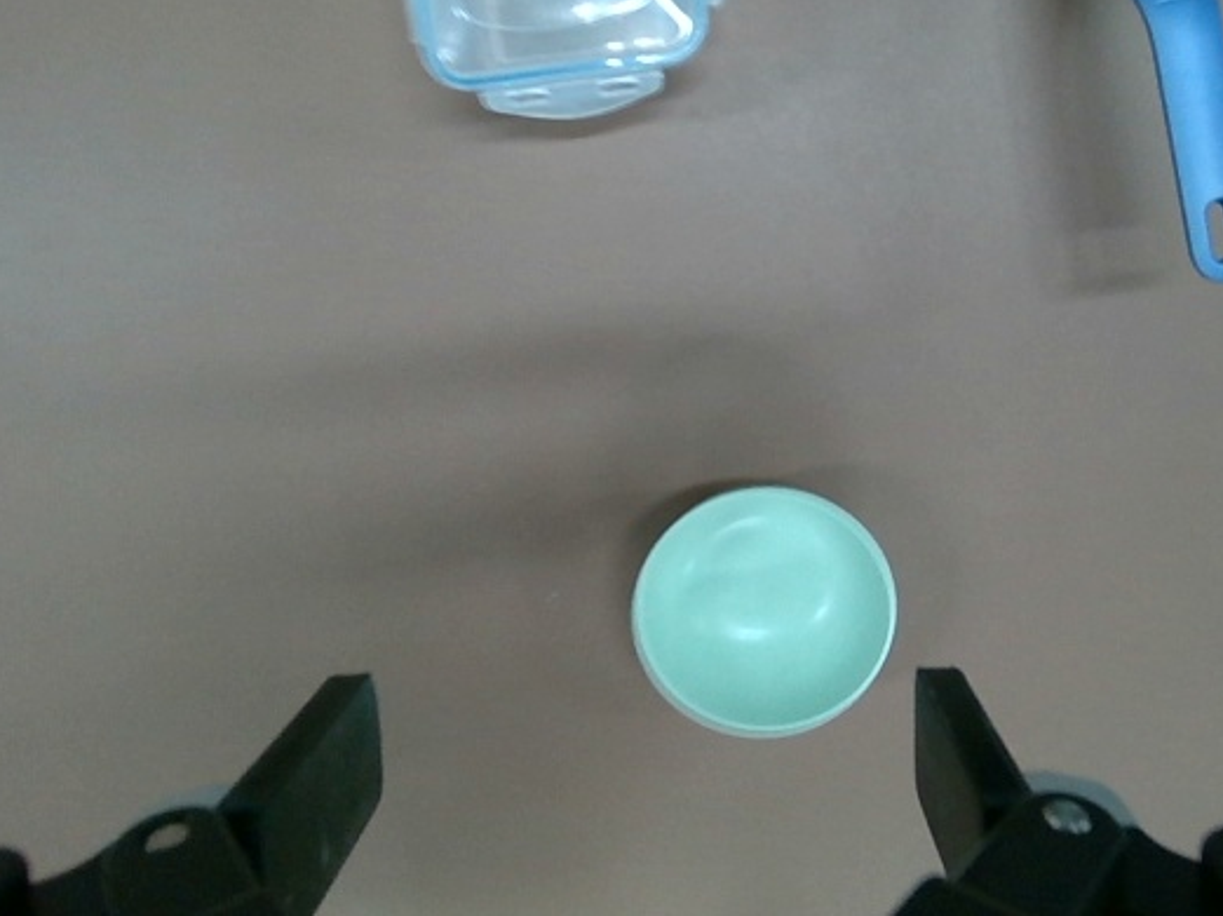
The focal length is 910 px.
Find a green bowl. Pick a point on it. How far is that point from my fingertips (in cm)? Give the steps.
Where the fingertips would meet: at (648, 686), depth ≈ 16.4 cm
Green bowl: at (766, 588), depth ≈ 51.3 cm
Ahead = object depth - fingertip depth = 51.3 - 16.4 = 34.9 cm
Right of the fingertips ≈ 4.4 cm
Down from the fingertips ≈ 7.1 cm
Distance = √(ahead² + right² + down²) = √(34.9² + 4.4² + 7.1²) = 35.9 cm
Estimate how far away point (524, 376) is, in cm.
49.9
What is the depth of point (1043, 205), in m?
0.483
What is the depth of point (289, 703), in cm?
52.7
